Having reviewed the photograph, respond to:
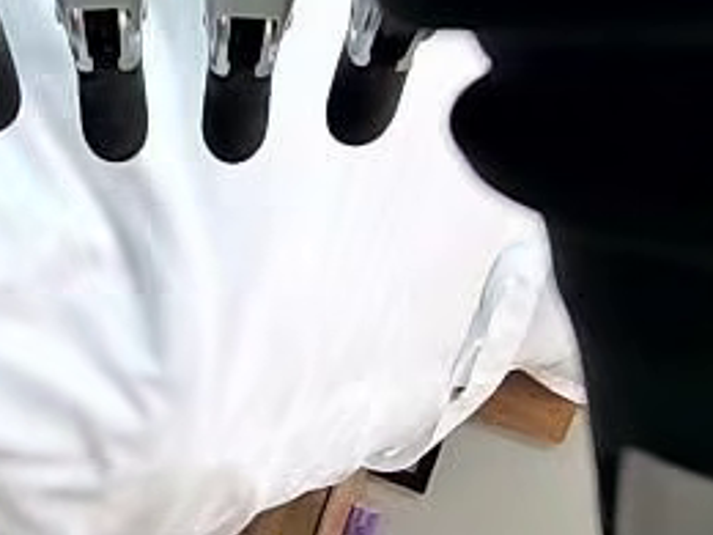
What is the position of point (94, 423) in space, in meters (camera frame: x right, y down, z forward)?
(-0.100, 0.060, 0.315)

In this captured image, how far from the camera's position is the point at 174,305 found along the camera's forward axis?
1.073 ft

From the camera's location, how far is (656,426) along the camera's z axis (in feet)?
0.252

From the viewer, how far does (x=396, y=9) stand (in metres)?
0.076

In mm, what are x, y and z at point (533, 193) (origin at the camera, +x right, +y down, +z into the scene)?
(14, -6, 75)

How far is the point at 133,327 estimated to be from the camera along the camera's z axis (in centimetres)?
32.2

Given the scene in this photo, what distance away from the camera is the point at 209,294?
340 mm

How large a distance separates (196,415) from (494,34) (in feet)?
0.963

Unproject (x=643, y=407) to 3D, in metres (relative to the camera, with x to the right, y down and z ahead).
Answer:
(0.023, 0.012, 0.077)

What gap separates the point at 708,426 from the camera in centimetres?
7.3

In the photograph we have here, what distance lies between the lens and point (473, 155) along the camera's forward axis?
0.079 metres

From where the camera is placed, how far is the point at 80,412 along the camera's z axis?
31.1 cm

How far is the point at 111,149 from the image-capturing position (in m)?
0.197

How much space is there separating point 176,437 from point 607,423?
0.923 feet
